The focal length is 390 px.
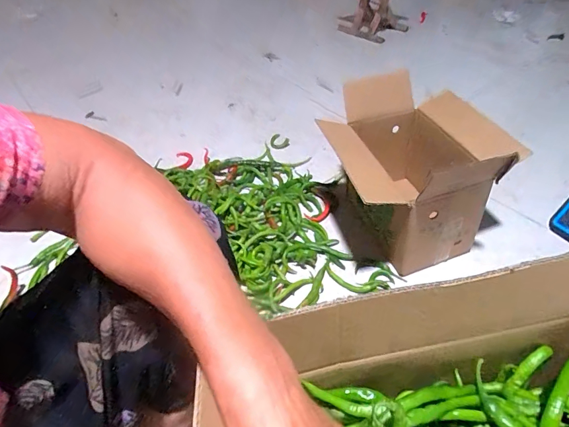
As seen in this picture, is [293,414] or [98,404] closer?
[293,414]

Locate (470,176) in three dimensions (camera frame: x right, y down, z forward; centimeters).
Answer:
(33.6, -6.8, 68.3)

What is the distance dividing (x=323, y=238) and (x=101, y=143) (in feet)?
2.158

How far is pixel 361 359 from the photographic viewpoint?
37.7cm

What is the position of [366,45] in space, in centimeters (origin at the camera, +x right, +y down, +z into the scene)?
(40.3, -82.0, 189.8)

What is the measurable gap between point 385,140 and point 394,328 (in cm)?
73.4

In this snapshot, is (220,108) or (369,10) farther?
(369,10)

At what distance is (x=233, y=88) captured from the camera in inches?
61.19

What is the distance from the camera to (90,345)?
0.341 m

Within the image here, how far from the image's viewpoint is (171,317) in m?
0.266

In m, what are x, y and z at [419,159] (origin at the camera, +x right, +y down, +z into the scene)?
(0.341, -0.136, 0.962)

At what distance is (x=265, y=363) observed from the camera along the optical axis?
0.257 m

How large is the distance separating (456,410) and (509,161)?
0.471m

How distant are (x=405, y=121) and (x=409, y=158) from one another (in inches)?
4.20

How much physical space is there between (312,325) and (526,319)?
0.229 meters

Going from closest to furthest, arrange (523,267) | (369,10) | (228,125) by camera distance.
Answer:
(523,267)
(228,125)
(369,10)

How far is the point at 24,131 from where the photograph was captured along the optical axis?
10.56 inches

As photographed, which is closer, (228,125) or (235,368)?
(235,368)

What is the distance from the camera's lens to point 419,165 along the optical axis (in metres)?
0.972

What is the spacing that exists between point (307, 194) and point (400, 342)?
66.5 centimetres

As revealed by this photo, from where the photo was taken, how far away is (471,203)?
746mm

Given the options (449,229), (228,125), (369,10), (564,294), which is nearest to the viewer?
(564,294)

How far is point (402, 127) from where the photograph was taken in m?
0.934
